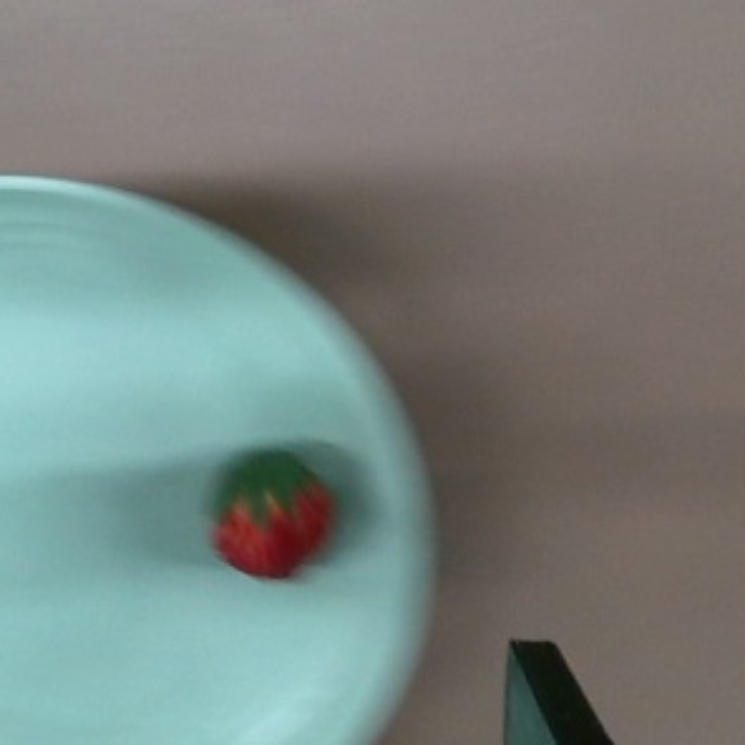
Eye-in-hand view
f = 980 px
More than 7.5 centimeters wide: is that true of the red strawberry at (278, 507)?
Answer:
No
